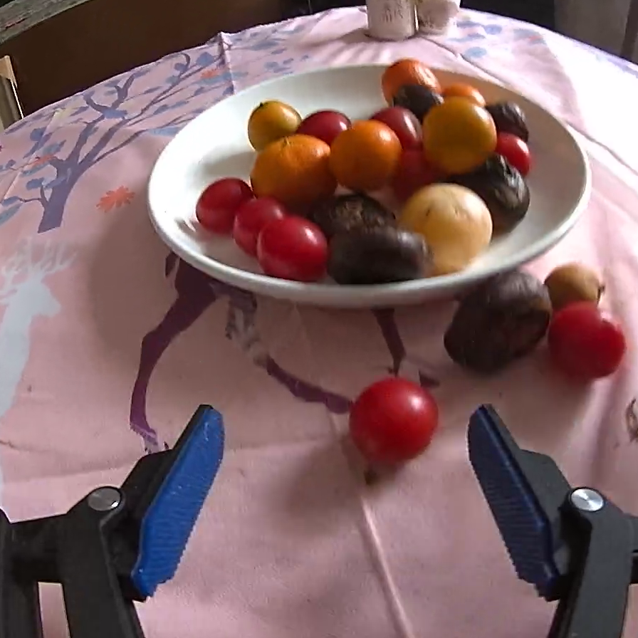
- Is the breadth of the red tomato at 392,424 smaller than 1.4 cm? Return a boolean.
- false
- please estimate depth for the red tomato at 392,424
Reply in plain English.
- Relative to the camera, the red tomato at 392,424 sits at a depth of 13.3 cm.
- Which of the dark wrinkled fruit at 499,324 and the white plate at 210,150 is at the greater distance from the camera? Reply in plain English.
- Measured from the camera, the farther of the dark wrinkled fruit at 499,324 and the white plate at 210,150 is the white plate.
